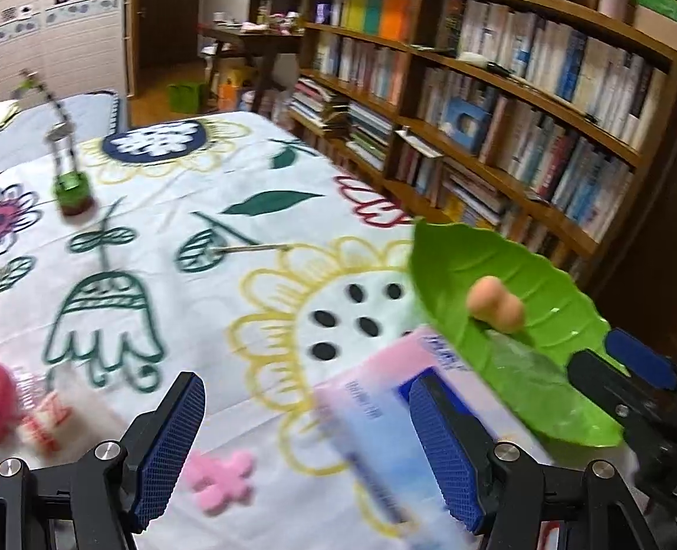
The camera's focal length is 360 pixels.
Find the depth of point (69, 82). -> 2287 mm
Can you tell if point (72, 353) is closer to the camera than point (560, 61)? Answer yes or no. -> yes
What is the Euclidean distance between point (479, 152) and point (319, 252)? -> 805 mm
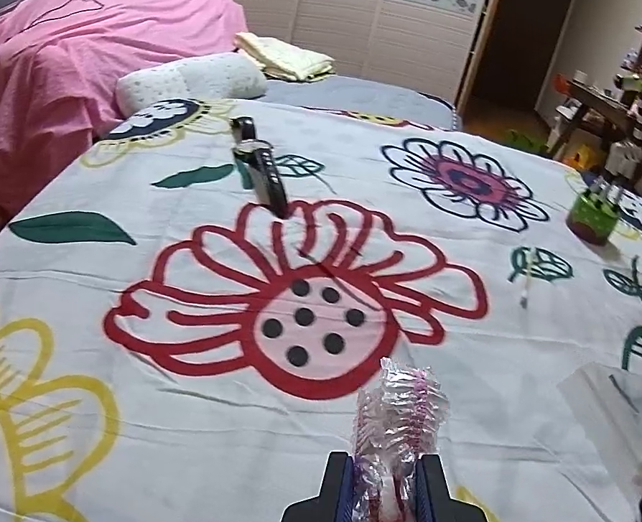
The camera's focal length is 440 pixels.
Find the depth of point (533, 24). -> 4061 mm
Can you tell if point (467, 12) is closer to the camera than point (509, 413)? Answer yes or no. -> no
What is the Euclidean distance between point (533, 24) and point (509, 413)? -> 5275 mm
